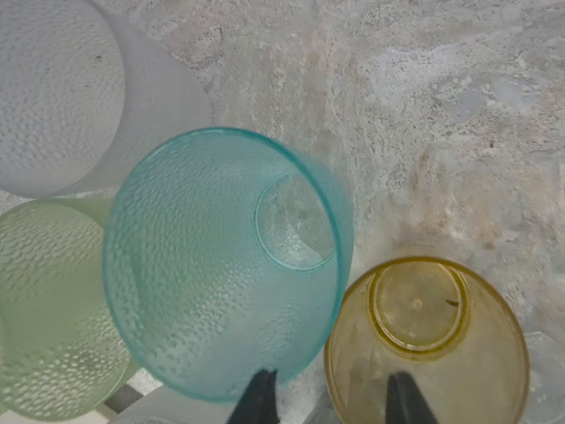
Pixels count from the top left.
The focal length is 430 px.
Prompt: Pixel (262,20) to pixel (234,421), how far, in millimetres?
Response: I get 215 millimetres.

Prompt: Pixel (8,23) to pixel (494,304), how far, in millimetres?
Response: I get 210 millimetres.

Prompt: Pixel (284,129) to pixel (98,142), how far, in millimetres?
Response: I get 108 millimetres.

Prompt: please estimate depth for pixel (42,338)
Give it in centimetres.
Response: Its depth is about 18.3 centimetres.

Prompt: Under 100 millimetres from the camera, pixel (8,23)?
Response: Nope.

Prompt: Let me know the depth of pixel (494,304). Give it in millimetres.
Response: Looks like 151 millimetres.

